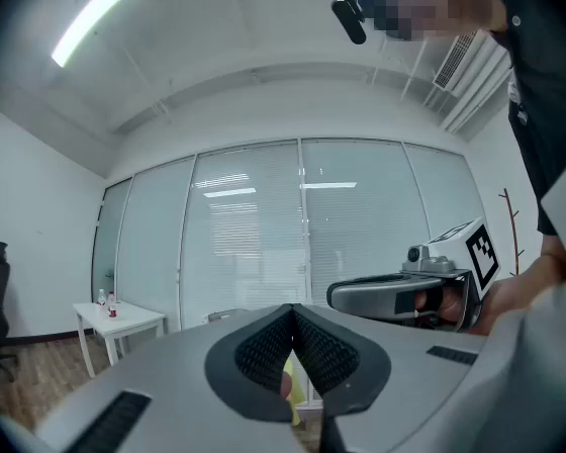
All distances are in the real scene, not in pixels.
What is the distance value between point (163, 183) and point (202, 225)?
83.0 cm

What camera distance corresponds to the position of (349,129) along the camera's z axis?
1343mm

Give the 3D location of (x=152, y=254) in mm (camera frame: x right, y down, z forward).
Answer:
(-1309, 268, 1259)

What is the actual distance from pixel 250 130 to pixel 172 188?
1.03 metres

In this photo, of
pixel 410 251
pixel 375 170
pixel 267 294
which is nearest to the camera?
pixel 410 251

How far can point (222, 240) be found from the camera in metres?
1.22

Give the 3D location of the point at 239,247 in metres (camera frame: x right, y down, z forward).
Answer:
(-0.349, 0.163, 1.182)

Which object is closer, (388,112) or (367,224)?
(367,224)

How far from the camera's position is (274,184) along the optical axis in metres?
1.28

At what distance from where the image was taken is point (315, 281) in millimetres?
1043

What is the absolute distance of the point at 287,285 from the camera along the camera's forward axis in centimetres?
106.4

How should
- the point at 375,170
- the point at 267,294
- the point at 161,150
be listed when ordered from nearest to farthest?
1. the point at 267,294
2. the point at 375,170
3. the point at 161,150

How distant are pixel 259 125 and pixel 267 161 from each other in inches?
19.89

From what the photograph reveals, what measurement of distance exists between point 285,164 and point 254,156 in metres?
0.33

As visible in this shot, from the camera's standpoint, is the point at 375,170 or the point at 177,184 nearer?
the point at 375,170

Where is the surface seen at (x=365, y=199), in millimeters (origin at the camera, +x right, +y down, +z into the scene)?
(679, -226, 1154)

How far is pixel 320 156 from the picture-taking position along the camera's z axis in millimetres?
1303

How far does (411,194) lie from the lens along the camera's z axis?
43.94 inches

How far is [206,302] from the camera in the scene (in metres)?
1.10

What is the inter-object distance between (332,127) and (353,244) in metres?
1.19

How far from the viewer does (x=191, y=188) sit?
139.1 centimetres

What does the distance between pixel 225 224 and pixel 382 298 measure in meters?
1.27

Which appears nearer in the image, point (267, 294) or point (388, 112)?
point (267, 294)
